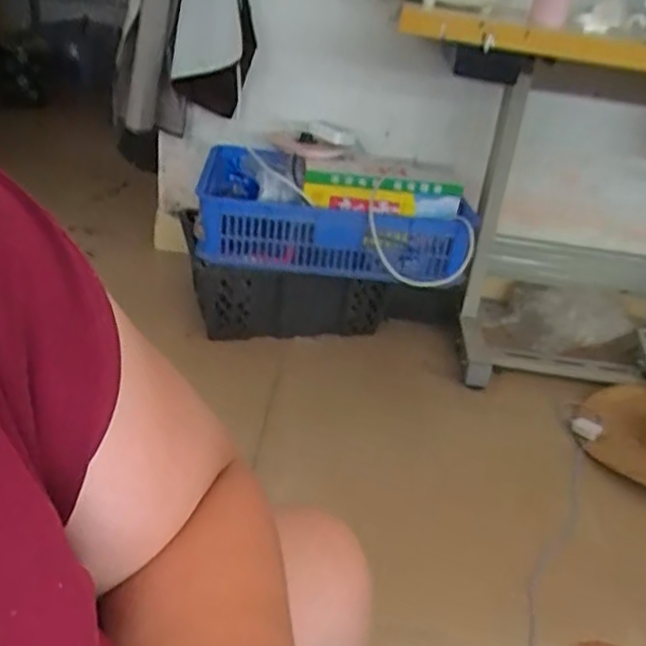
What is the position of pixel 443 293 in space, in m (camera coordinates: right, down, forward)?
(0.294, -0.071, 1.660)

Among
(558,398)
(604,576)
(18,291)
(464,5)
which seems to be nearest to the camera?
(18,291)

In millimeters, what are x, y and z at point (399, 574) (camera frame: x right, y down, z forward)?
(181, 592, 1599)

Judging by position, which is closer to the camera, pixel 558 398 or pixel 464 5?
pixel 464 5

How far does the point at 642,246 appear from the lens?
2.006 m

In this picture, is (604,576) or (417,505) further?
(417,505)

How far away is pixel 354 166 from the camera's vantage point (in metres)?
1.508

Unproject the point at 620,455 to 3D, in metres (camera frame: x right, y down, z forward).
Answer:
(0.612, 0.274, 1.400)

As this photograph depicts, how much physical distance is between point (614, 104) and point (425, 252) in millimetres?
607

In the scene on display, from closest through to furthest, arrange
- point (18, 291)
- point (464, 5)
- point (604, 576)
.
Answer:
point (18, 291) < point (464, 5) < point (604, 576)

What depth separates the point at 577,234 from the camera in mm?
2035

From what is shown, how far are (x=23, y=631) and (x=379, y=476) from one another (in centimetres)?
150.3

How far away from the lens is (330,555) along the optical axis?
19.95 inches

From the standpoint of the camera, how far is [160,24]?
4.581 ft

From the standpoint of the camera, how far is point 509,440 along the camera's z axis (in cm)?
147.4

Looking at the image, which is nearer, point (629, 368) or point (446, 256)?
point (446, 256)

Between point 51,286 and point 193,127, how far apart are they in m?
1.537

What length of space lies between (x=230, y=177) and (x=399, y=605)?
42.25 inches

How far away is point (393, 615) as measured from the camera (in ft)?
5.161

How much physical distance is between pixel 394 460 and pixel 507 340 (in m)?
0.448

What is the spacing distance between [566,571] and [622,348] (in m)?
0.562

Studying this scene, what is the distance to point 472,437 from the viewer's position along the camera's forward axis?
1.526m

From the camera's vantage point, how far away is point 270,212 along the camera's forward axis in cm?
133.0
